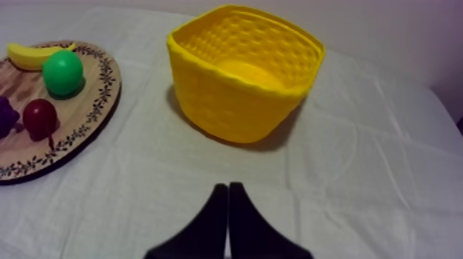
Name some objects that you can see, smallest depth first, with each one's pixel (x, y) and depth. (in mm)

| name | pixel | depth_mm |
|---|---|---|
| red toy fruit | [39, 116] | 250 |
| green ball | [63, 72] | 297 |
| round wooden tray | [80, 116] | 300 |
| yellow toy banana | [32, 58] | 327 |
| yellow basket | [238, 72] | 450 |

